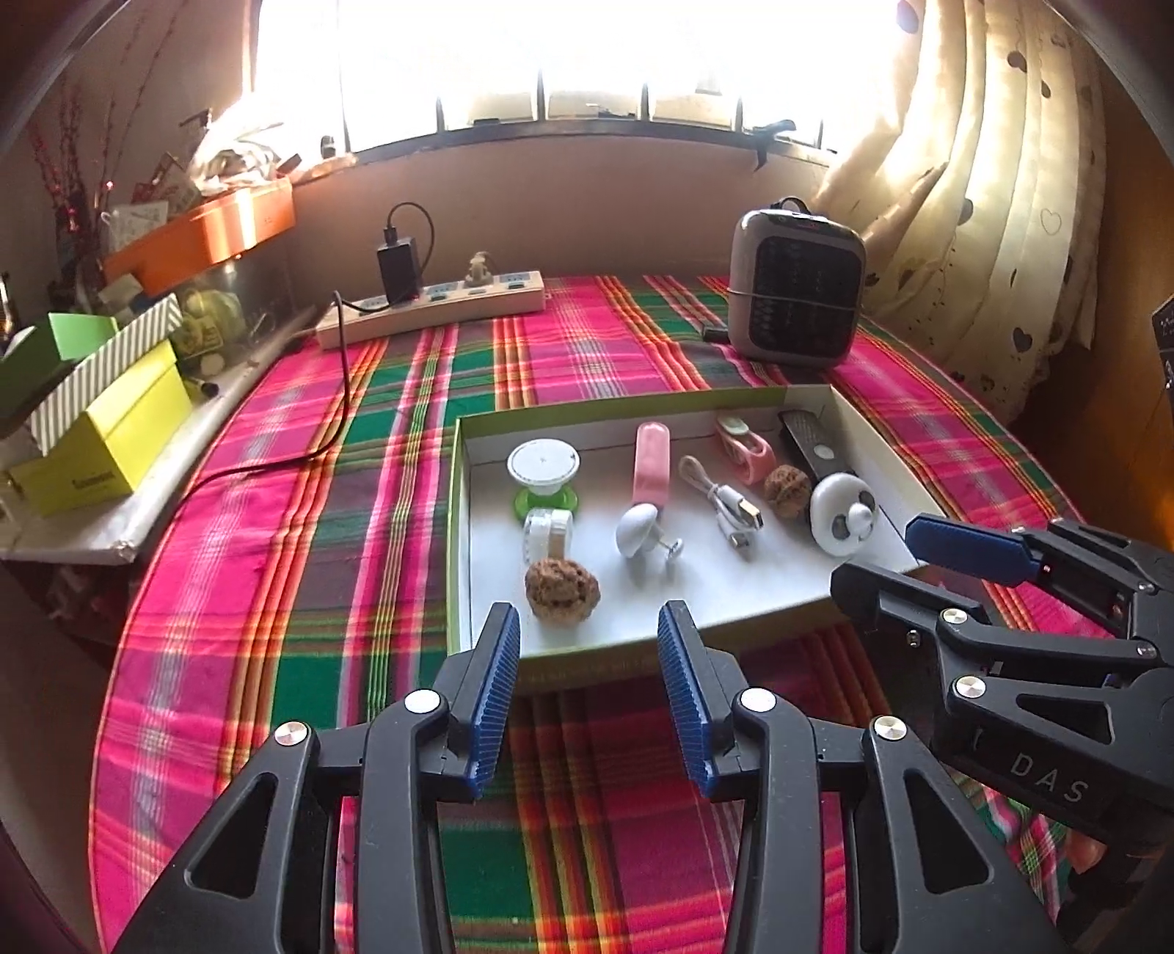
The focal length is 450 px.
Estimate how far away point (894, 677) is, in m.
0.159
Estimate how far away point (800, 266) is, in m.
0.291
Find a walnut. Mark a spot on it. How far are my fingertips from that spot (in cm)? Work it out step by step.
Where the fingertips would meet: pixel (585, 616), depth ~ 13.1 cm
Walnut: pixel (560, 591), depth ~ 16.7 cm
Forward = object depth - fingertip depth = 16.7 - 13.1 = 3.6 cm
Right of the fingertips ~ -1.0 cm
Down from the fingertips ~ 0.0 cm
Distance = sqrt(forward**2 + right**2 + down**2) = sqrt(3.6**2 + (-1.0)**2 + 0.0**2) = 3.7 cm
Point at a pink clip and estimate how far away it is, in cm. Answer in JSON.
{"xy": [743, 445], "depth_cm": 23.7}
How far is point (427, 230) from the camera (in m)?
0.517
